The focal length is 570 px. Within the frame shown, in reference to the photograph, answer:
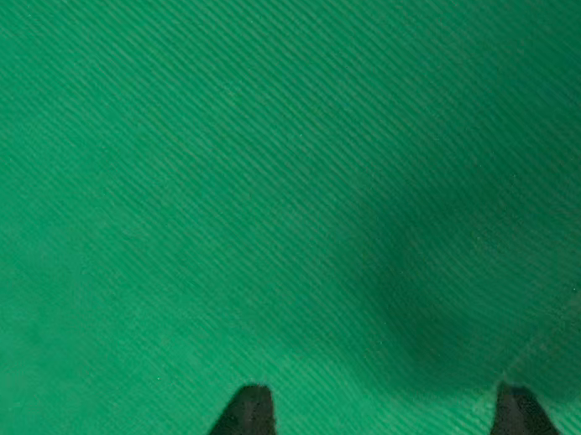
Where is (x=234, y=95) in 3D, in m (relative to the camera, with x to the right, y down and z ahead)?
(-0.011, -0.025, 0.120)

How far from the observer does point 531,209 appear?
11.1 cm

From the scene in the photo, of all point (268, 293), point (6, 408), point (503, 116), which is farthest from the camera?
point (6, 408)

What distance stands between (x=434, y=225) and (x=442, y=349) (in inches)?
1.02

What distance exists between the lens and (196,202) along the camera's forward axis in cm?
12.9

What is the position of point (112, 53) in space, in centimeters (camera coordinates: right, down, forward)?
(-3.7, -3.4, 12.4)

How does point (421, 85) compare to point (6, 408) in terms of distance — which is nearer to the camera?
point (421, 85)

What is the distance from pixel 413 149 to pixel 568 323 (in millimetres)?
47

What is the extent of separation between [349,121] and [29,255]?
0.260ft

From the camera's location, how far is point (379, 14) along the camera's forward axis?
0.107 m

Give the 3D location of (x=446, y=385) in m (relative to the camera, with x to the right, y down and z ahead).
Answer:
(0.035, 0.033, 0.127)

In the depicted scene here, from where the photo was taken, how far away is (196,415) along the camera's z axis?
144 mm

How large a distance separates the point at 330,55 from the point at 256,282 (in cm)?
4.9

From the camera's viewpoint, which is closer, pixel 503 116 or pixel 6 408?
pixel 503 116

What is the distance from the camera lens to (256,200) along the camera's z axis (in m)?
0.125

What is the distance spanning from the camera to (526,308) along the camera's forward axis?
0.384ft

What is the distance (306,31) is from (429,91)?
2.8 centimetres

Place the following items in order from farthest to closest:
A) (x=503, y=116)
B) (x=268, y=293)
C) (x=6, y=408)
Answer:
1. (x=6, y=408)
2. (x=268, y=293)
3. (x=503, y=116)

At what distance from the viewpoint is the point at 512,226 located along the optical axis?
0.113 m

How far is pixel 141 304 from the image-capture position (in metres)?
0.139

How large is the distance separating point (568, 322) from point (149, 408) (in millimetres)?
96

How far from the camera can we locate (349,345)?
0.130 m
